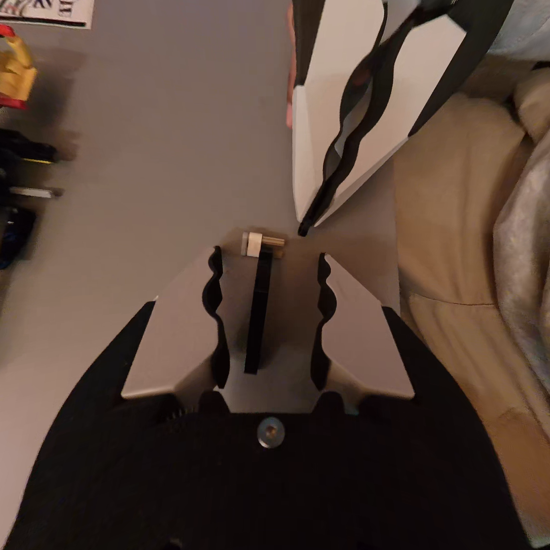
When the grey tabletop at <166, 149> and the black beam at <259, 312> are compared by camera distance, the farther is the grey tabletop.
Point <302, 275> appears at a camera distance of 15.5 cm.
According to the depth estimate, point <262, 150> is 16.8 cm from the camera.
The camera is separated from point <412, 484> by 4.3 cm.
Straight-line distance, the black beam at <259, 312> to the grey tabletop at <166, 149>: 13.3 cm.
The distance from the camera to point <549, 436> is 17.7 cm.
